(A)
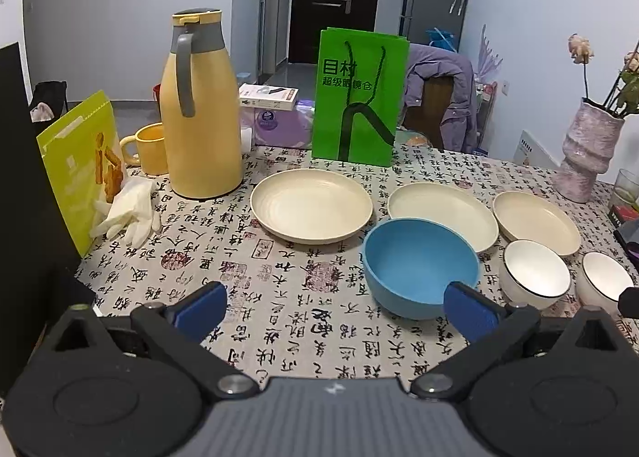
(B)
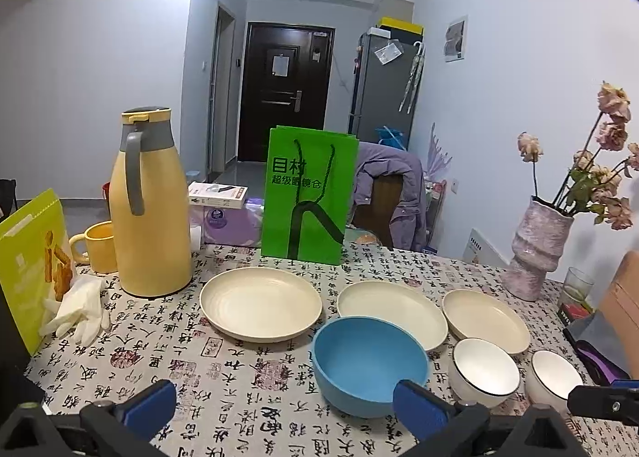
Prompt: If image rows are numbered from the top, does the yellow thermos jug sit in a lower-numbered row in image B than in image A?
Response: no

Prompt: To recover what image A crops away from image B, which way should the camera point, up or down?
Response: up

